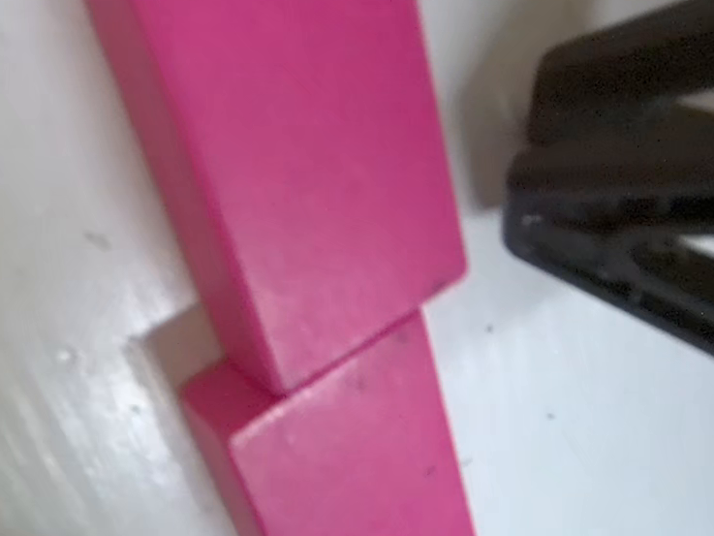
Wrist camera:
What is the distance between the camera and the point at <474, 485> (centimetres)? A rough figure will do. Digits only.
11
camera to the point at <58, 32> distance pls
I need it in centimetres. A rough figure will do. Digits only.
6
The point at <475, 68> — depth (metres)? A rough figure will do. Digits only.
0.09
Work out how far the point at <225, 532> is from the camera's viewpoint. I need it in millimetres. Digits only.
87
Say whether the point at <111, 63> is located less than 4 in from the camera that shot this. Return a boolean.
true
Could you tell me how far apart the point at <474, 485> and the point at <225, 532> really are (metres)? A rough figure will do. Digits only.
0.05
